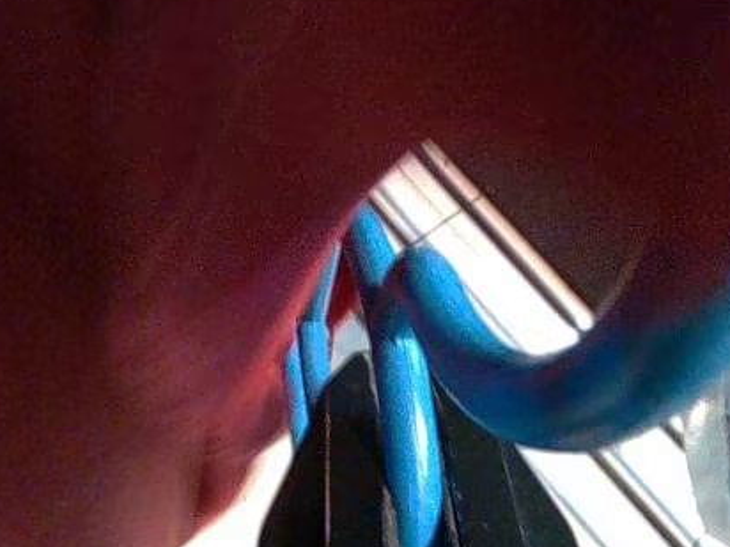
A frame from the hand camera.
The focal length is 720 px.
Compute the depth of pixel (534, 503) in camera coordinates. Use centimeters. 7.4
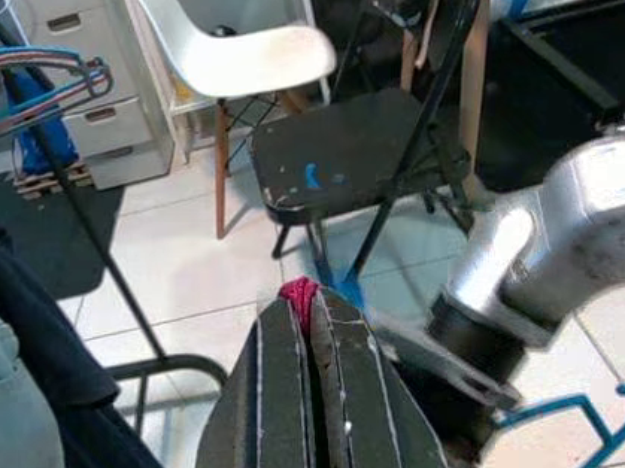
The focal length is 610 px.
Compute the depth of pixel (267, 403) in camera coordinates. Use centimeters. 7.6
